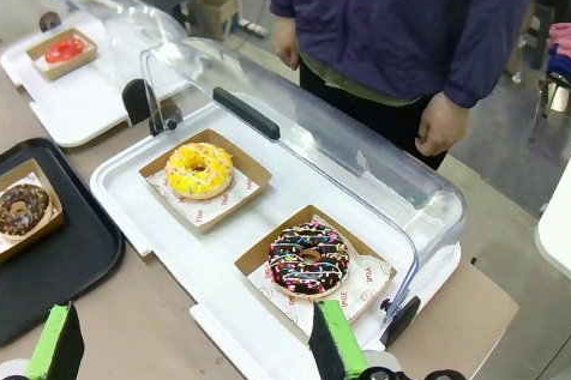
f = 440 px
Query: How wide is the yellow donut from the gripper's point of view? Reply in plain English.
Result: The span of the yellow donut from edge to edge is 9.3 centimetres.
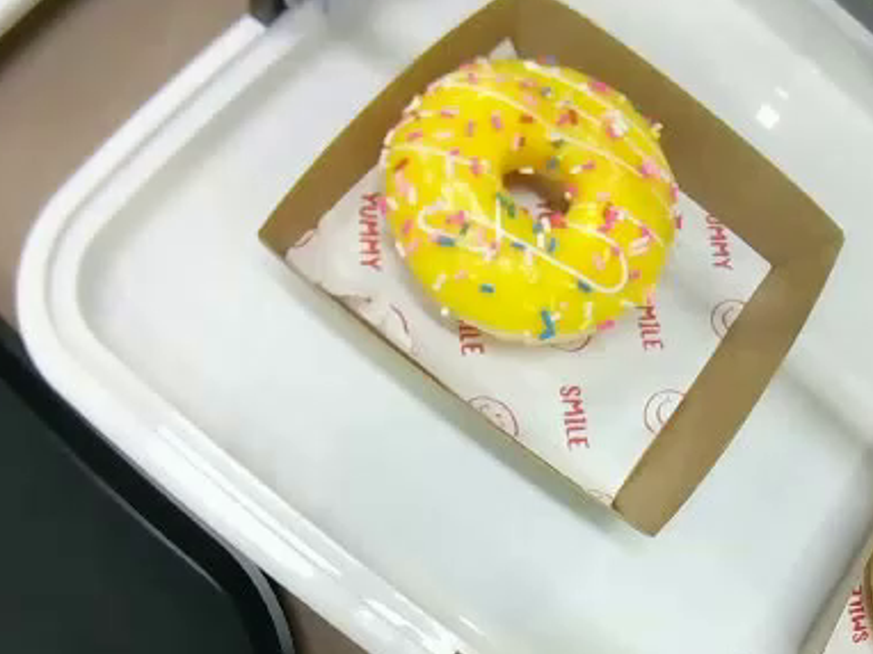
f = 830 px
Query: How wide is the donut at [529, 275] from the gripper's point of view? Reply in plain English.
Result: The span of the donut at [529, 275] from edge to edge is 8.8 centimetres.
